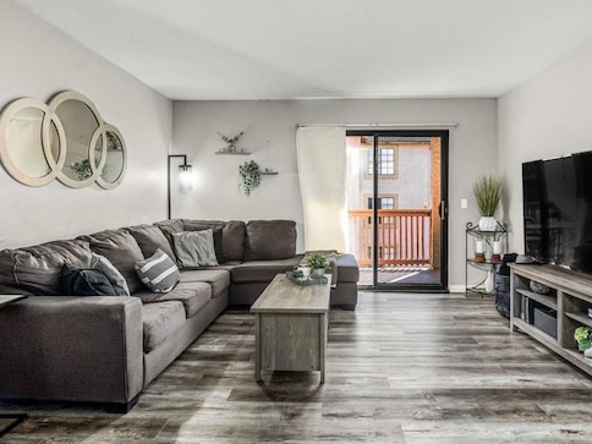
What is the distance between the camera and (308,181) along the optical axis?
5.90 meters

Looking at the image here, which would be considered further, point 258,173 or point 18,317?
point 258,173

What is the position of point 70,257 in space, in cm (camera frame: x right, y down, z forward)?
(-150, 24, 315)

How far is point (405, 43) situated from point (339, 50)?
0.57 meters

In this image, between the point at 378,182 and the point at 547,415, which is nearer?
the point at 547,415

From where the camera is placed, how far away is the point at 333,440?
2.20 metres

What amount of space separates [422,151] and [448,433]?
4.68 metres

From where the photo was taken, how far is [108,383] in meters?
2.55

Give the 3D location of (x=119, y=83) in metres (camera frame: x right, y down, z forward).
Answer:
(-1.72, -1.35, 4.63)

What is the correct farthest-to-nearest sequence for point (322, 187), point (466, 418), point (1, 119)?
point (322, 187) > point (1, 119) > point (466, 418)

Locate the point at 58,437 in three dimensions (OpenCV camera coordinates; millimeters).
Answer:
(-1176, 1070, 2323)

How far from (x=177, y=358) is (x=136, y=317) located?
0.93 meters

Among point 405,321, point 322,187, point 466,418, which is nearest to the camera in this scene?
point 466,418

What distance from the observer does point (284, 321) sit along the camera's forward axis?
2.96 meters

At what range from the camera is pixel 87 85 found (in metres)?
4.06

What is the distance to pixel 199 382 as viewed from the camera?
9.84 feet

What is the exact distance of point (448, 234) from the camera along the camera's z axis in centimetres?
578

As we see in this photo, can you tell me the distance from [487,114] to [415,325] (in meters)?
3.09

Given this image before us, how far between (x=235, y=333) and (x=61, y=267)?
1.65 metres

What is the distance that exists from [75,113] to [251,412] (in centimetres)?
278

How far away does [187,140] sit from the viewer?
19.8 feet

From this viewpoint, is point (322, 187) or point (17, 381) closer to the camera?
point (17, 381)

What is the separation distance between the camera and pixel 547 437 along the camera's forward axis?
2165mm
